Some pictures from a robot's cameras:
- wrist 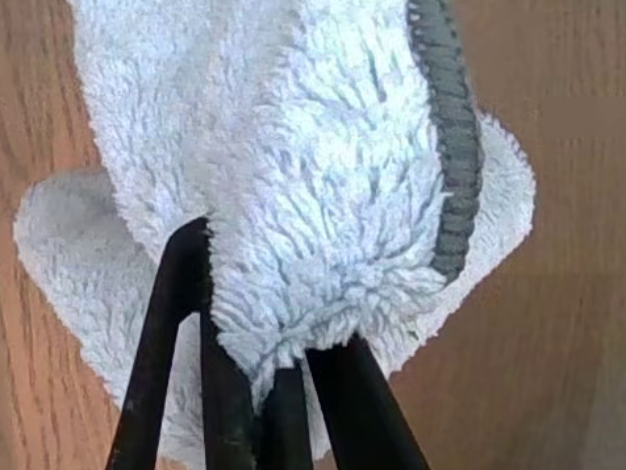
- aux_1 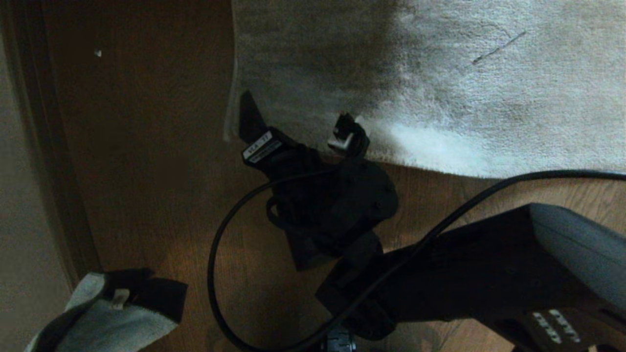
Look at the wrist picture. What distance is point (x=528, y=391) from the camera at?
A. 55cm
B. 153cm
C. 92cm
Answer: A
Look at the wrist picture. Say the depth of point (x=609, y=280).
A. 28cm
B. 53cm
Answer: B
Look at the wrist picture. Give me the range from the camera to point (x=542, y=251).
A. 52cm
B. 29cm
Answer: A
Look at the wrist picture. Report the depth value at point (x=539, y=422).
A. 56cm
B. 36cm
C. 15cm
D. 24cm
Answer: A
